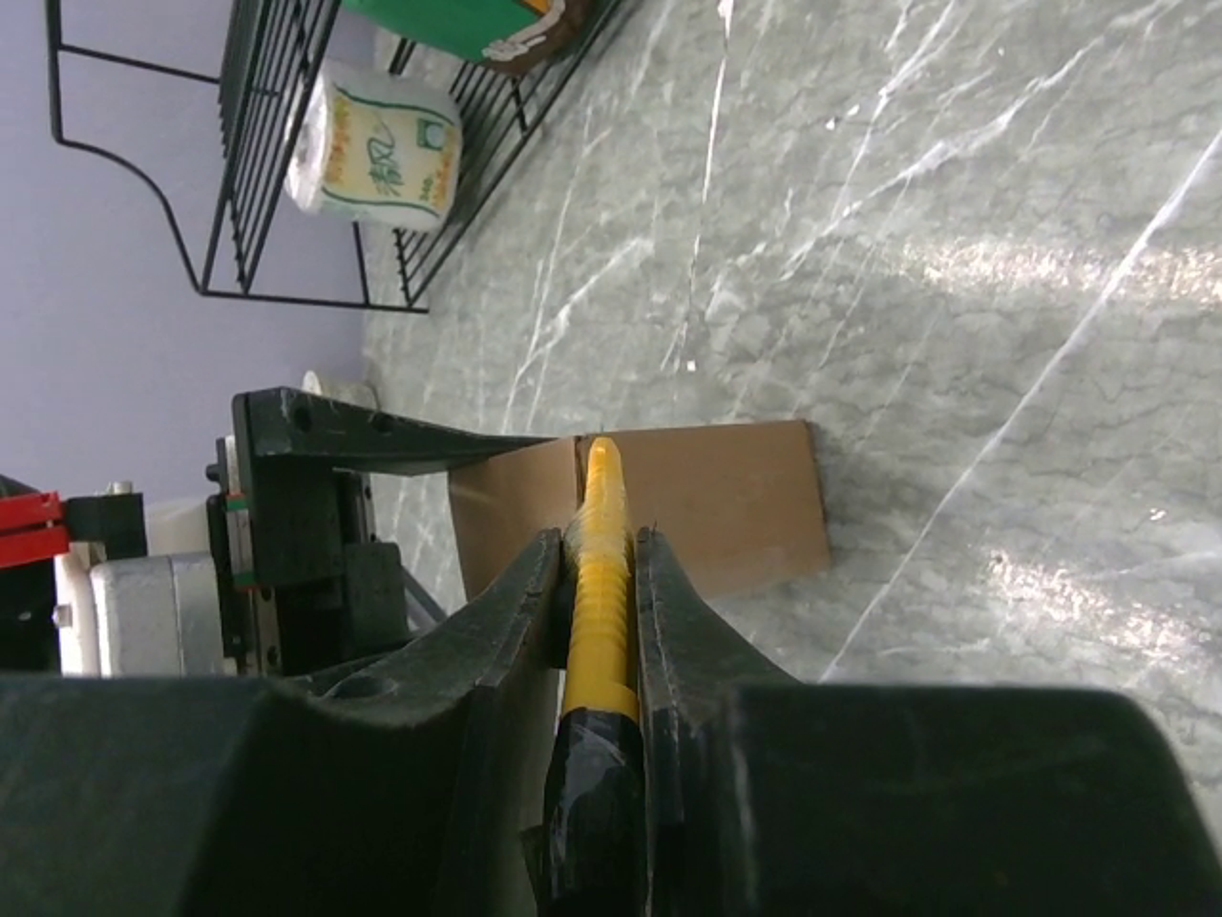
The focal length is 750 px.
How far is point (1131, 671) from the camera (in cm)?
21.3
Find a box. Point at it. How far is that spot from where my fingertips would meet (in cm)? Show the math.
Where the fingertips would meet: at (598, 547), depth ≈ 14.9 cm
Box: at (728, 491), depth ≈ 26.3 cm
Ahead = object depth − fingertip depth = 26.3 − 14.9 = 11.4 cm
Right of the fingertips ≈ 4.1 cm
Down from the fingertips ≈ -0.5 cm
Total distance = √(ahead² + right² + down²) = √(11.4² + 4.1² + (-0.5)²) = 12.1 cm
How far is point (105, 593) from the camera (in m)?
0.17
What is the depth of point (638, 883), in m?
0.08
